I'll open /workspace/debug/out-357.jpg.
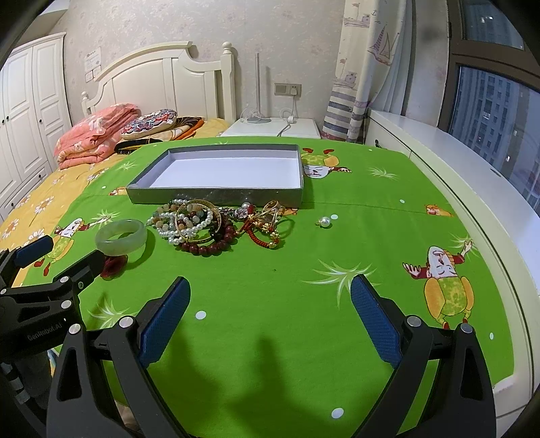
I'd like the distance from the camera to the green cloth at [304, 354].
15.0 cm

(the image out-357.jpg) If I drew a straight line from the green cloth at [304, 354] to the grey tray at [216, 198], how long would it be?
22.8 cm

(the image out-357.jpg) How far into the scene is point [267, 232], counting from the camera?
25.9 cm

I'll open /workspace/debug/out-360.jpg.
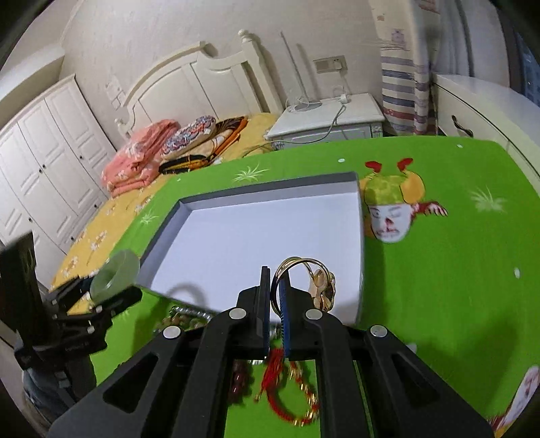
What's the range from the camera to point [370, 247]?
18.9 cm

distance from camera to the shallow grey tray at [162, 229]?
30.8 cm

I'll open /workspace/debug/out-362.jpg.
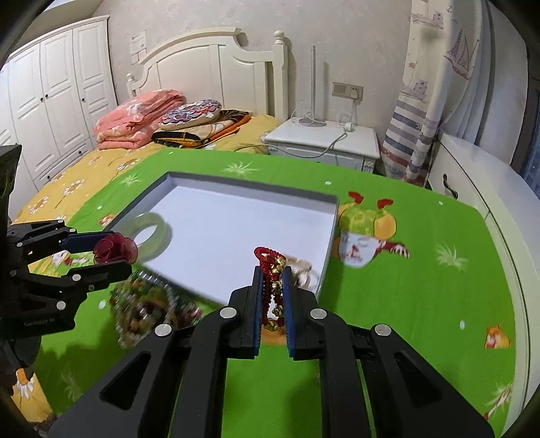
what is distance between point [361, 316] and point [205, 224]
21.8 cm

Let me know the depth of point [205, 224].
27.0 cm

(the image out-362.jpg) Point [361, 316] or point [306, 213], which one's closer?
Point [361, 316]

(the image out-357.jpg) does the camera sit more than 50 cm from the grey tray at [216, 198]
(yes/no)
No

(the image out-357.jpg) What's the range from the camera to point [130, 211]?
29.7 cm

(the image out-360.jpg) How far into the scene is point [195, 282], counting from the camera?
23.7 cm

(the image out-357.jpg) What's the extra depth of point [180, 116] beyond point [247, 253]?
105.1 cm

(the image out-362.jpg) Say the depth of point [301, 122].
103.3 cm

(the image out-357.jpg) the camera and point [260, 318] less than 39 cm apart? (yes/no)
Yes

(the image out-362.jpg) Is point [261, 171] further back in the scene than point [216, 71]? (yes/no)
No

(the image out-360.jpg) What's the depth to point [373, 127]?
72.0 cm

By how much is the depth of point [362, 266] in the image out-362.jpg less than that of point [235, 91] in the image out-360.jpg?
88.1 cm

